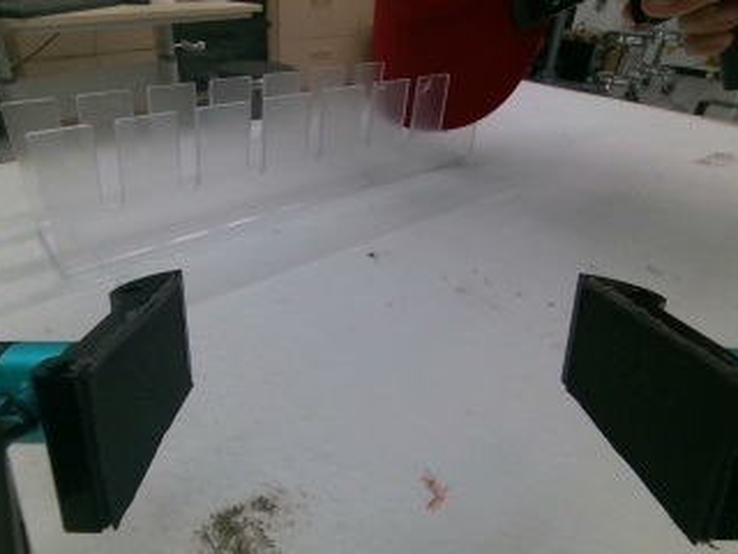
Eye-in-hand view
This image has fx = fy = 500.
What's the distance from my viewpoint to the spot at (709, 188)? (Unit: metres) about 0.384 metres
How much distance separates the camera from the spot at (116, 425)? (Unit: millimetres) about 69 millimetres
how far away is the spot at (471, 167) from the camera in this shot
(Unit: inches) about 15.3 inches
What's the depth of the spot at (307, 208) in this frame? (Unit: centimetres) about 30.7 centimetres
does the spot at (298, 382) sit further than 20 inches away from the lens no
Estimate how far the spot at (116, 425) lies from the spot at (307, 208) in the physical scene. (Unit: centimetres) about 24.7 centimetres
